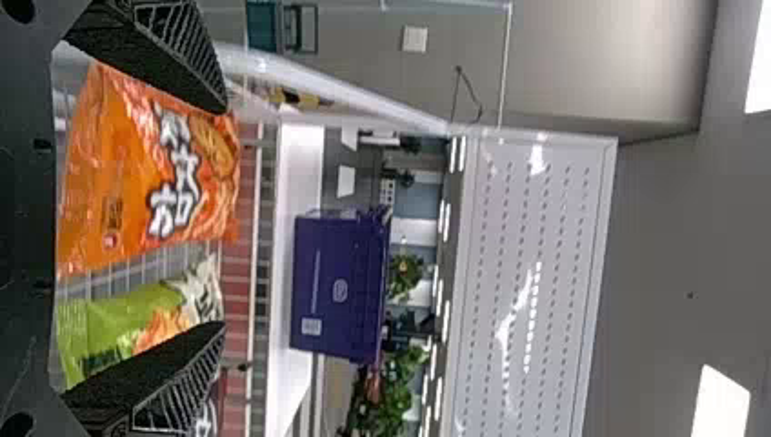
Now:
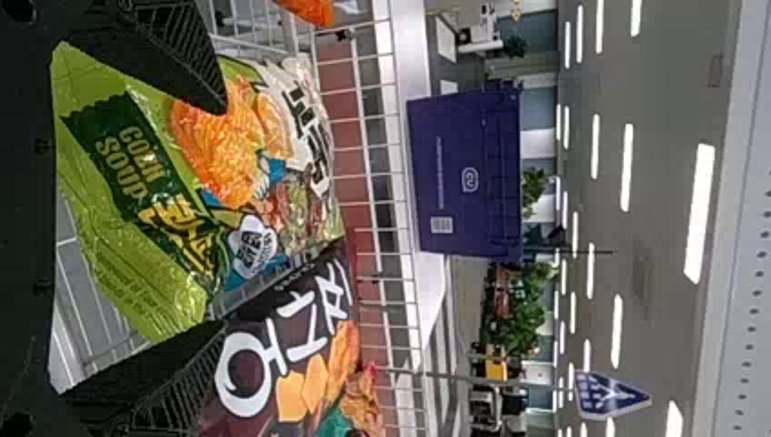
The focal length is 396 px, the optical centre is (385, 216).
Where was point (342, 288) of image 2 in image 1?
[210, 421]
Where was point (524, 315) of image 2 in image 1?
[393, 399]
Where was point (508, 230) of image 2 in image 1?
[367, 337]
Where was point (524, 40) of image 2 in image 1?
[419, 141]
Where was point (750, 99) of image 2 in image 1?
[458, 327]
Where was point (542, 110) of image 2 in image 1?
[429, 202]
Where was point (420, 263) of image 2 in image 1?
[288, 358]
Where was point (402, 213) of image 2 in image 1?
[277, 315]
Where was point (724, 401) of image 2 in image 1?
out of view
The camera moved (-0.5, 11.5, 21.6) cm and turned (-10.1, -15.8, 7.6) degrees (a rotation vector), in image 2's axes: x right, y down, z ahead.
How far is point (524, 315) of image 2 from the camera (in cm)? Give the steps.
Match in image 1: (393, 399)
Lens distortion: small
Without the rotation = (393, 399) rotated by (10.1, 15.8, -7.6) degrees = (521, 317)
Disparity in x = 521 − 524 = -3 px, too small to triangulate
Depth ≈ 992.0 cm
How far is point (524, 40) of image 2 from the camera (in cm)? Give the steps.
Match in image 1: (419, 141)
Lens distortion: small
Without the rotation = (419, 141) rotated by (10.1, 15.8, -7.6) degrees = (523, 46)
Disparity in y = 46 − 40 = 6 px, too small to triangulate
Depth ≈ 1104.4 cm
